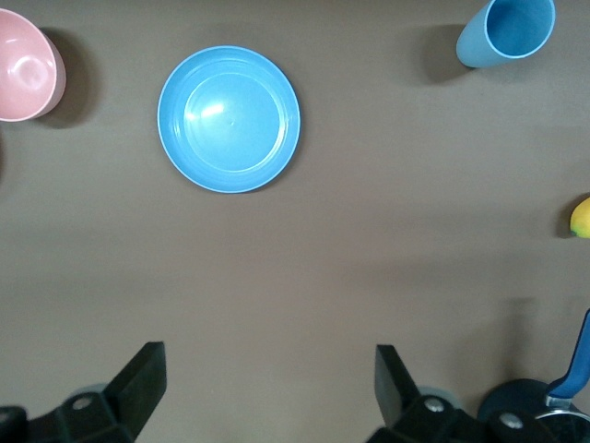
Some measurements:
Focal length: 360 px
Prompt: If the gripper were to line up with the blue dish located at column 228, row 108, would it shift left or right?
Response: Left, no doubt.

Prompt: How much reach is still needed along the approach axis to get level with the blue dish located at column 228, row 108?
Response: 14.5 in ahead.

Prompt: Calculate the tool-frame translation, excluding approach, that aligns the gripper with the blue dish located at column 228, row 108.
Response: Move the gripper 3.3 in left and 7.2 in up.

